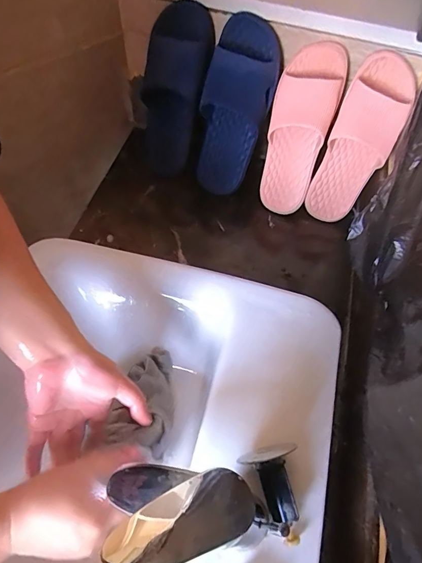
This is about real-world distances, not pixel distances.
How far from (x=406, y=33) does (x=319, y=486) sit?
0.614m

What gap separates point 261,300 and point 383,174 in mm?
336

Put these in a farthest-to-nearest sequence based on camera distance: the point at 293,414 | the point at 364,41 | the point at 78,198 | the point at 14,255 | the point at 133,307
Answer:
the point at 78,198, the point at 364,41, the point at 133,307, the point at 293,414, the point at 14,255

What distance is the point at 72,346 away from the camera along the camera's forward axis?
0.365 meters

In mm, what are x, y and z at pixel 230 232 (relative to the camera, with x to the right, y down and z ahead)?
(33, -85, 666)

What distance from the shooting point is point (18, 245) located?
37.9 cm

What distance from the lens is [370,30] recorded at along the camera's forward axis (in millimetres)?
569

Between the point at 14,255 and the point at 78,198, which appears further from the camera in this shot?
the point at 78,198

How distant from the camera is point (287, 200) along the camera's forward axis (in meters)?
0.679

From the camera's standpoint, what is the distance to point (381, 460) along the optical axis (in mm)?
313

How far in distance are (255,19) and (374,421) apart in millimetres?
595

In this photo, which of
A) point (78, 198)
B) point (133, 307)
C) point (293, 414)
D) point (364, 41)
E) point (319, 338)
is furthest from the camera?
point (78, 198)

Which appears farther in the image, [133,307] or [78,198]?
[78,198]

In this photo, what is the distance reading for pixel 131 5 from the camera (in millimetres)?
618

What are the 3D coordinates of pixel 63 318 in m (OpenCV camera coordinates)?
(-0.146, 0.037, 0.371)

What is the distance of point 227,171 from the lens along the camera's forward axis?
71.3cm

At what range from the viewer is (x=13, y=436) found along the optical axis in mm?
398

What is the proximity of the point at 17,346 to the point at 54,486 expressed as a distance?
13.3cm

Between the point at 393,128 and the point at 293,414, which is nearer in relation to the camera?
the point at 293,414

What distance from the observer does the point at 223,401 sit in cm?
42.5

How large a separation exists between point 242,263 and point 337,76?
1.055ft

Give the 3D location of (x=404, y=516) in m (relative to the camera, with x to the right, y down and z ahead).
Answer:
(0.129, 0.157, 0.248)

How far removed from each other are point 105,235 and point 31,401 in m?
0.360
